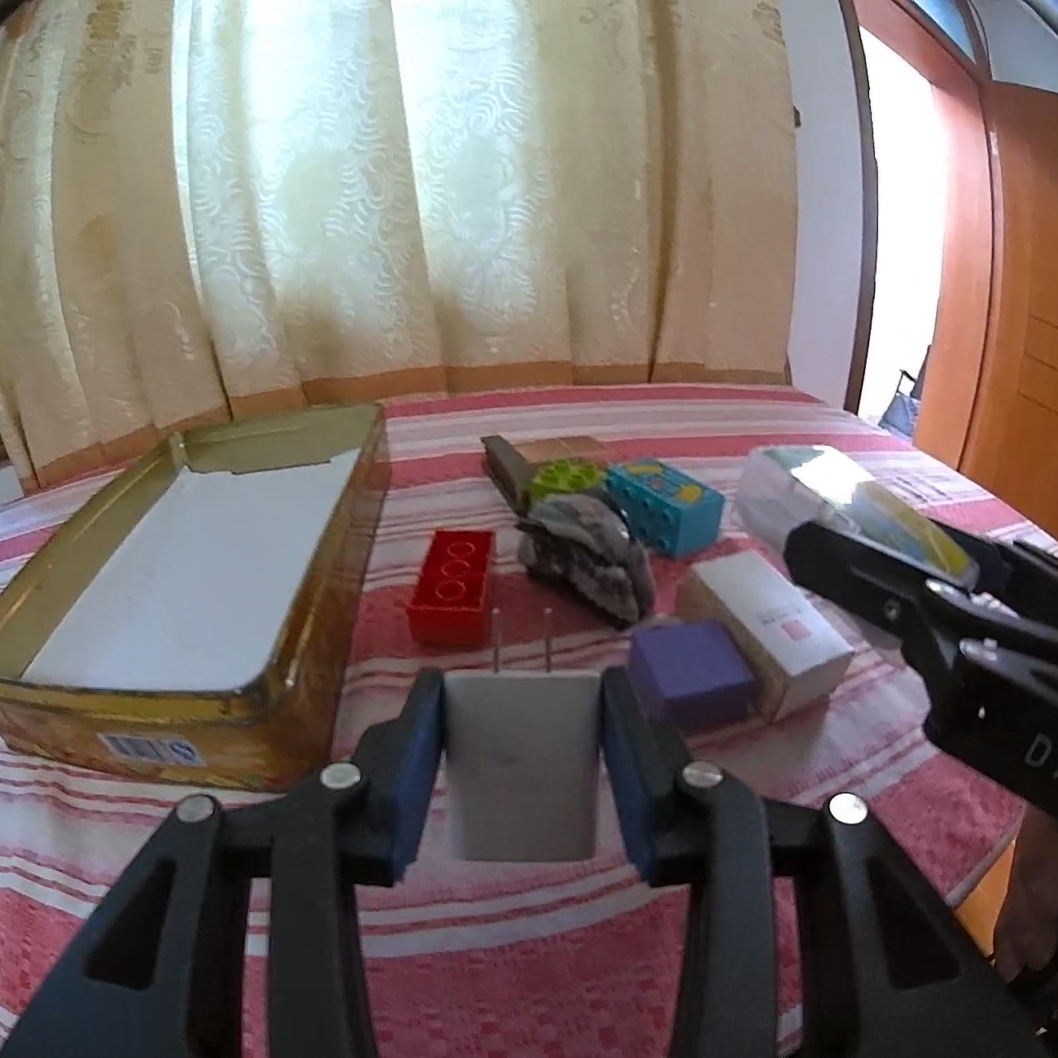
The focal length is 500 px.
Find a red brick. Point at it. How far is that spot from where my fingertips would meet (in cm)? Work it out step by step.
Where the fingertips would meet: at (519, 686), depth ≈ 13.1 cm
Red brick: at (452, 587), depth ≈ 21.3 cm
Ahead = object depth - fingertip depth = 21.3 - 13.1 = 8.2 cm
Right of the fingertips ≈ -2.9 cm
Down from the fingertips ≈ -2.2 cm
Straight-line distance = √(ahead² + right² + down²) = √(8.2² + (-2.9)² + (-2.2)²) = 9.0 cm
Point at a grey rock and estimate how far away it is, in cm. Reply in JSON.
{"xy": [588, 558], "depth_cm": 20.8}
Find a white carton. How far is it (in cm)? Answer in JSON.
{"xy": [771, 631], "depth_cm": 17.5}
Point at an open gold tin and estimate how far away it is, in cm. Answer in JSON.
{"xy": [154, 708], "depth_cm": 11.4}
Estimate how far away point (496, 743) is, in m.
0.107
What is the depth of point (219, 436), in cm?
34.9
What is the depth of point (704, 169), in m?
0.428
